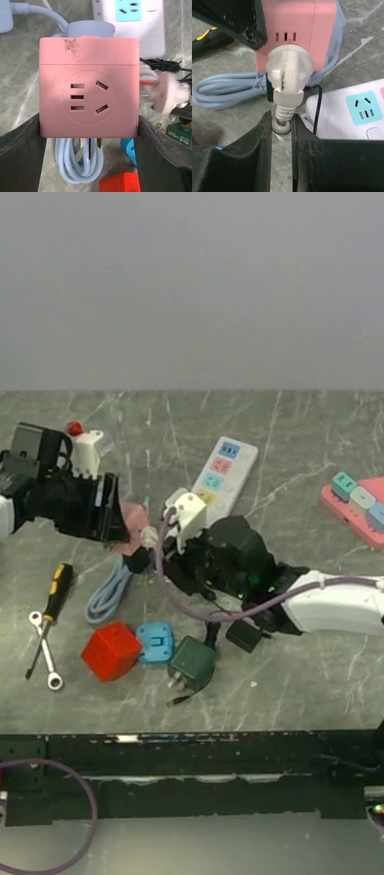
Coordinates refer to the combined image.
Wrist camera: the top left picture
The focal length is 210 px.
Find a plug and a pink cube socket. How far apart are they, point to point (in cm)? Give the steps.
Plug: at (166, 92), depth ≈ 13.7 cm
Pink cube socket: at (88, 94), depth ≈ 11.9 cm
Difference across the image ≈ 5.0 cm
Depth difference = 13.7 - 11.9 = 1.8 cm
Straight-line distance = sqrt(difference across the image^2 + depth difference^2) = sqrt(5.0^2 + 1.8^2) = 5.3 cm
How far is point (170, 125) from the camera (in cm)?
32.8
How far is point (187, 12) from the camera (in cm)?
30.4
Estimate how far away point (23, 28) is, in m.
0.22
